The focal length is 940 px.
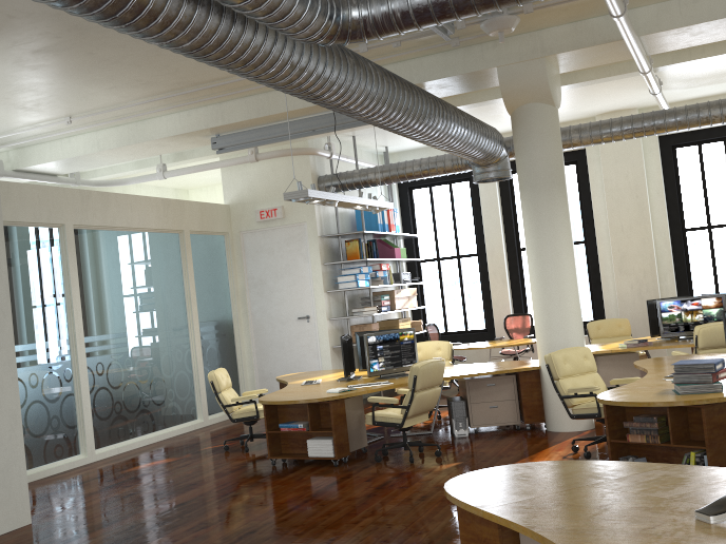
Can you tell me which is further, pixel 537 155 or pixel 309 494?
pixel 537 155

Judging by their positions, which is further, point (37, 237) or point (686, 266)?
point (686, 266)

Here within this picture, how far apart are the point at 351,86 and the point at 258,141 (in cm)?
499

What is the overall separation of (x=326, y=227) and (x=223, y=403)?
4.96 meters

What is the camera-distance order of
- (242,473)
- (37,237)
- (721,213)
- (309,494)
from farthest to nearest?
(721,213) > (37,237) > (242,473) > (309,494)

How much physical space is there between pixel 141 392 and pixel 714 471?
30.4 feet

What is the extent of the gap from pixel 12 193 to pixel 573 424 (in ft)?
22.7

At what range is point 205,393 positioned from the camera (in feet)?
46.6

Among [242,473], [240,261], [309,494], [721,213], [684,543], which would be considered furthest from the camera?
[721,213]

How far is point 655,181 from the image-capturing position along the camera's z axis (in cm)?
1699

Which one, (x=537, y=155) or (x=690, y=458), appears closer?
(x=690, y=458)

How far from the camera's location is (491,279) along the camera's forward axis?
58.9ft

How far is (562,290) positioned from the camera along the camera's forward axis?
11.0 m

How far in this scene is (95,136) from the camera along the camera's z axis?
1275 centimetres

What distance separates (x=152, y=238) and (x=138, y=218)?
52 cm

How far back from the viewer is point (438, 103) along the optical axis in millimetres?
10000

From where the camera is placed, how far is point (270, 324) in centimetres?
1546

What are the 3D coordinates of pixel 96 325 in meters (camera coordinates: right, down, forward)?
(-3.48, 0.70, 11.90)

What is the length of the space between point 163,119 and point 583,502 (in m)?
9.35

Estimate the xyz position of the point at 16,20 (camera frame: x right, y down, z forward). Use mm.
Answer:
(-2993, -2194, 7786)

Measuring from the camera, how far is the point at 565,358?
959cm

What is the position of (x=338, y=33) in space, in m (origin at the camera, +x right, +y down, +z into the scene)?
(-0.16, -1.51, 5.99)

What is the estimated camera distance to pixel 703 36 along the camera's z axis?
10.8m
